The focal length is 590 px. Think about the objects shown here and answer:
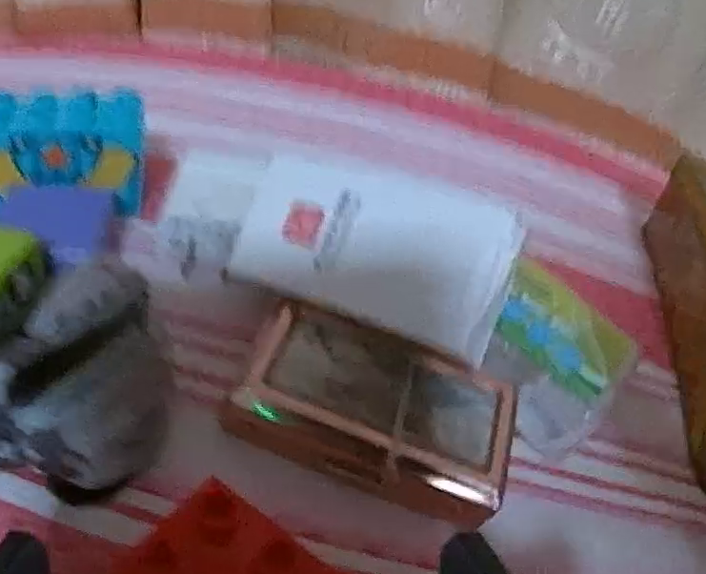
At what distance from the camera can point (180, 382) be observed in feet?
0.489

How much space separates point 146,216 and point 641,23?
0.350 m

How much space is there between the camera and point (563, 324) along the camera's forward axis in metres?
0.168

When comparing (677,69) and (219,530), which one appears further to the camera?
(677,69)

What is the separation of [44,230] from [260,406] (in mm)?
90

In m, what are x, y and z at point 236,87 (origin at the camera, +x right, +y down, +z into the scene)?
(-0.064, -0.120, 0.328)

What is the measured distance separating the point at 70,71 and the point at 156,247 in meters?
0.204

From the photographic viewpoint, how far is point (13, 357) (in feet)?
0.332

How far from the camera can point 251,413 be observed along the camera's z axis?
0.127 metres

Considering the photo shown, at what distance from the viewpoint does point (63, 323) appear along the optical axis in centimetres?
11.0

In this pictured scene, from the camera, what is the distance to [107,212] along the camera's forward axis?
174 millimetres

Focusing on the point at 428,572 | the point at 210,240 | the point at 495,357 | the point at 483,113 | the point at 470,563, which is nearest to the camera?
the point at 470,563

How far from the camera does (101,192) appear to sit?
0.586 feet

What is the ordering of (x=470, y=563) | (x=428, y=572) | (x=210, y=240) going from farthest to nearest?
(x=210, y=240) → (x=428, y=572) → (x=470, y=563)

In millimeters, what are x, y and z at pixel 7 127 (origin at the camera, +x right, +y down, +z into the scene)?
(-115, -60, 170)

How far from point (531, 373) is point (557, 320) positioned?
2.4cm

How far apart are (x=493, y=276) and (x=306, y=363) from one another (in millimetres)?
52

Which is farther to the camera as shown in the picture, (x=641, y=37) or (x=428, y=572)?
(x=641, y=37)

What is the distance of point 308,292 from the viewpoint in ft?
0.498

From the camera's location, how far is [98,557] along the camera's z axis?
0.346 ft

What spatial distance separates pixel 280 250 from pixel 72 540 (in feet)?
0.301

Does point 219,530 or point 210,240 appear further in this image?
point 210,240

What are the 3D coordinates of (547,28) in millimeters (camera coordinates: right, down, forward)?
(139, -180, 360)
